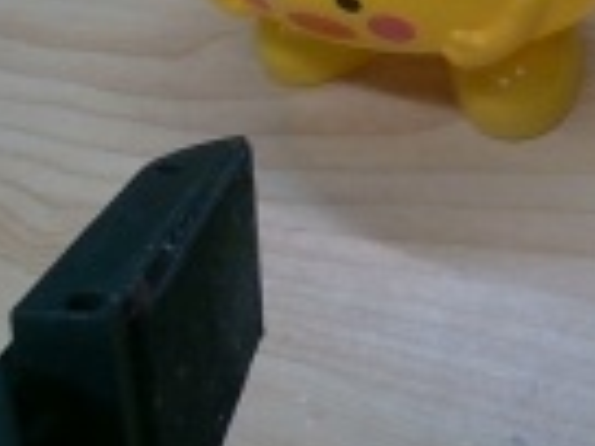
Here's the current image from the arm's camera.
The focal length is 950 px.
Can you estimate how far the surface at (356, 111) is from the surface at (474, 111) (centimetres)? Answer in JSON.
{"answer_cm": 3.3}
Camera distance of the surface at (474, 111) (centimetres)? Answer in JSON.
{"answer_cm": 21.8}
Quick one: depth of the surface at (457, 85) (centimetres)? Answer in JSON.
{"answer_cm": 22.0}
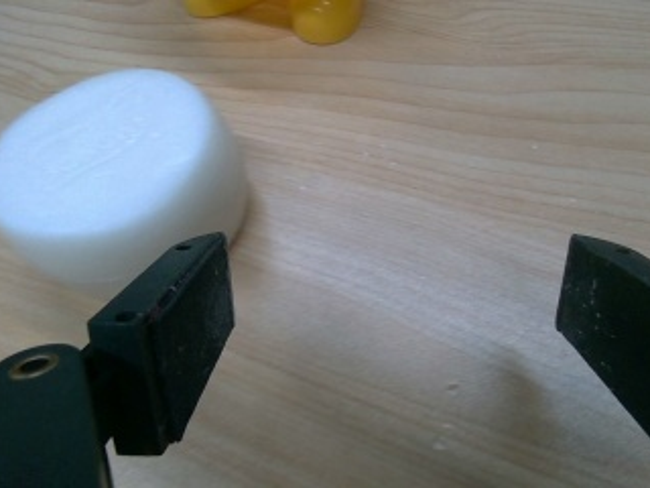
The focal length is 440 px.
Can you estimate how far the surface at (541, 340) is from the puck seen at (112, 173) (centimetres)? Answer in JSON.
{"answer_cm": 11.9}
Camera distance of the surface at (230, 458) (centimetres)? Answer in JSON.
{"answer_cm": 11.0}
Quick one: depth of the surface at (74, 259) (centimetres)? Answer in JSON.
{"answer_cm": 11.1}
